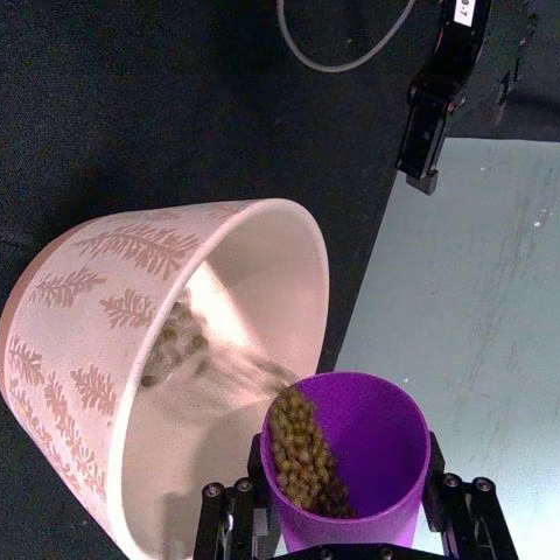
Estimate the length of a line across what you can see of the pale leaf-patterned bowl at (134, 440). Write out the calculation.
Physical span ≈ 10.1 cm
Opposite edges: (63, 480), (250, 200)
Span in pixels = √((250 - 63)² + (480 - 200)²) = 337 px
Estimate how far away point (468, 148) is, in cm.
85.4
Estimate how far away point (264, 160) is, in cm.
28.5
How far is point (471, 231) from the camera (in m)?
0.813
